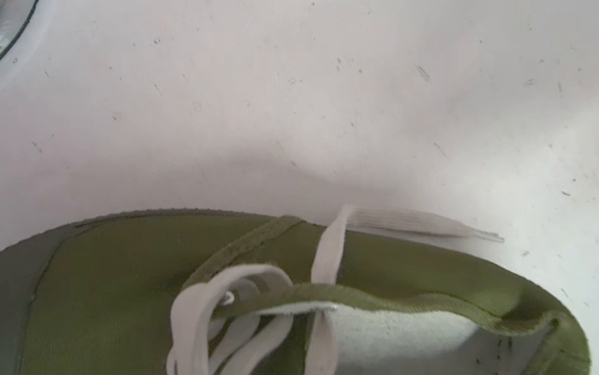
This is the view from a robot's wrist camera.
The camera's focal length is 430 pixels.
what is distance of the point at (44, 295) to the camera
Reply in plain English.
Roughly 15.4cm from the viewpoint.

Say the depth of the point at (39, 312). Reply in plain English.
Somewhere near 15.3cm.

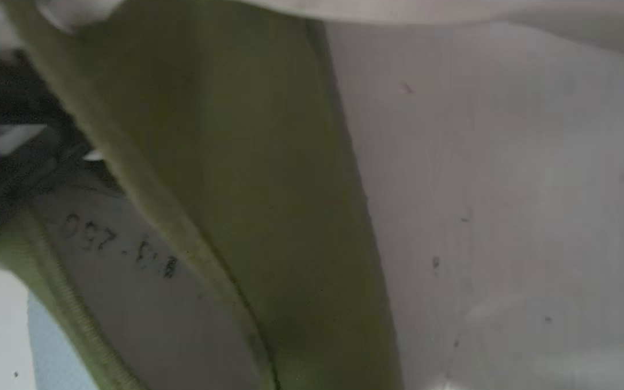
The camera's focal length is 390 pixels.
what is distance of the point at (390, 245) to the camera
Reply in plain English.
Roughly 11.9cm from the viewpoint.

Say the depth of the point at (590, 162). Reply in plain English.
Somewhere near 9.8cm.

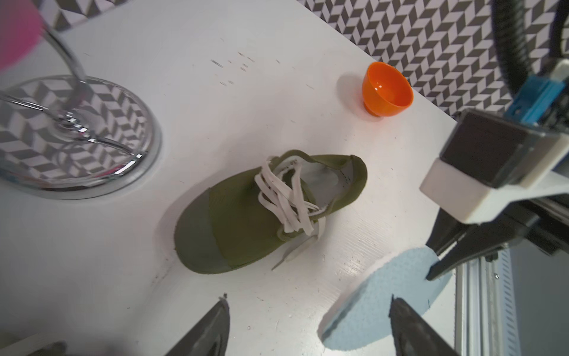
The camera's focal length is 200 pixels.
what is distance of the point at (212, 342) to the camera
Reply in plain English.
Roughly 7.2cm from the viewpoint.

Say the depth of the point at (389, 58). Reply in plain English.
Somewhere near 55.7cm.

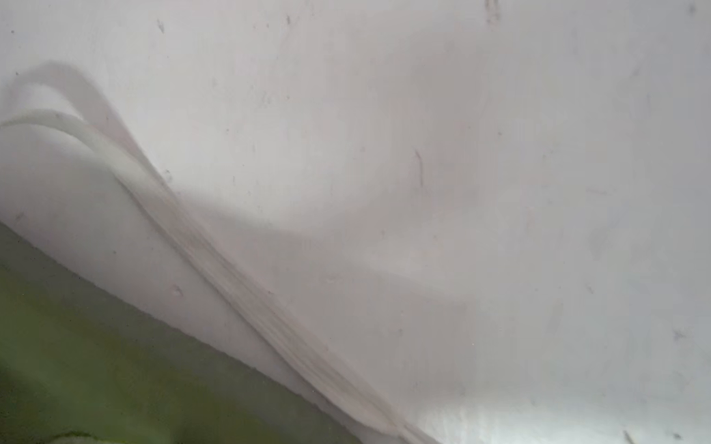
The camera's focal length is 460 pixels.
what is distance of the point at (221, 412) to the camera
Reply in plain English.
Roughly 9.2cm from the viewpoint.

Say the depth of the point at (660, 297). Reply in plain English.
Somewhere near 12.5cm.

